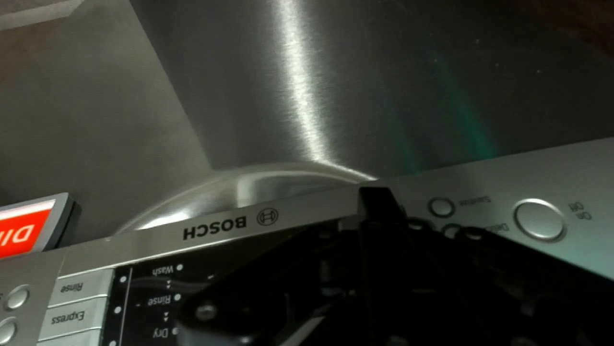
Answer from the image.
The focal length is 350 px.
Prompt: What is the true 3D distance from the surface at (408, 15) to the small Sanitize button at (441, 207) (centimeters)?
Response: About 29.0cm.

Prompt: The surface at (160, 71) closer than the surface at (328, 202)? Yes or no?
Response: No.

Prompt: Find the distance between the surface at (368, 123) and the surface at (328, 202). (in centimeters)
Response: About 9.3cm.

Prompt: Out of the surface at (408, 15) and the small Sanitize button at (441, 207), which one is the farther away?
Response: The surface at (408, 15).

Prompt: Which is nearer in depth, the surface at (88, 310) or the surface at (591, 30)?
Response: The surface at (88, 310).

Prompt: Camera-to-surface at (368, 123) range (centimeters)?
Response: About 25.7cm.

